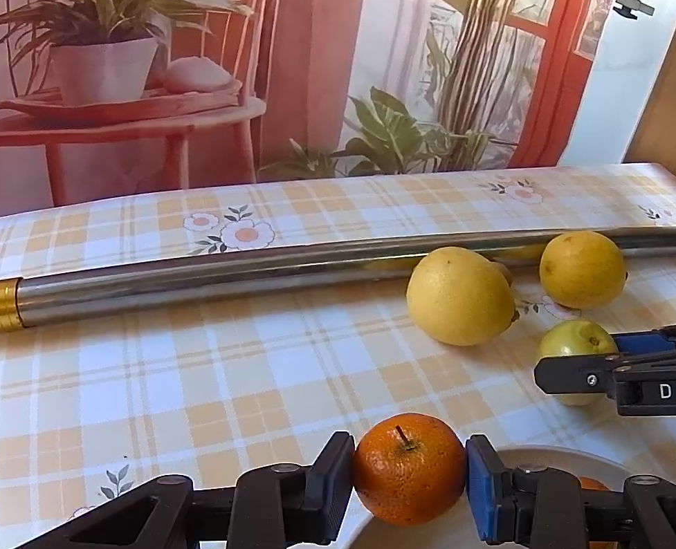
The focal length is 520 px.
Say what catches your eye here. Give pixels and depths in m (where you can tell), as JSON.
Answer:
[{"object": "plate", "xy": [562, 457]}, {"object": "mandarin", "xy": [409, 467], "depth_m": 0.129}]

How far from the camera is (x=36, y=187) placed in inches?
25.67

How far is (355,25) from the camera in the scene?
0.633m

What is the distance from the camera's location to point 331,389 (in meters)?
0.268

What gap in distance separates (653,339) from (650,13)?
900 mm

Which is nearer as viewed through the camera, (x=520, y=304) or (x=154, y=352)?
(x=154, y=352)

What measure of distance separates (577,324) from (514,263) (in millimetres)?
96

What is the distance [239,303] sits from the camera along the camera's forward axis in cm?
31.1

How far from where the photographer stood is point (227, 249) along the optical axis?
1.166ft

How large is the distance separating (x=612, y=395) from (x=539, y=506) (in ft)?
0.479

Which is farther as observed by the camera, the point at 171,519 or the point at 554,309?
the point at 554,309

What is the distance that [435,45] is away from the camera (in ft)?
2.188

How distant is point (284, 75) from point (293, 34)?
0.189 feet

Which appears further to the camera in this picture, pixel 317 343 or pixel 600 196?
pixel 600 196

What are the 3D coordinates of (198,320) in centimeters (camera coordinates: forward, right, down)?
(29.6, -8.2, 2.6)

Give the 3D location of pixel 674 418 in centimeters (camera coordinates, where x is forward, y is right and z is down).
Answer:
(26.9, 21.2, 8.9)

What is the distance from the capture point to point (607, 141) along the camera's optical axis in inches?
40.44

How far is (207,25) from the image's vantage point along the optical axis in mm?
588
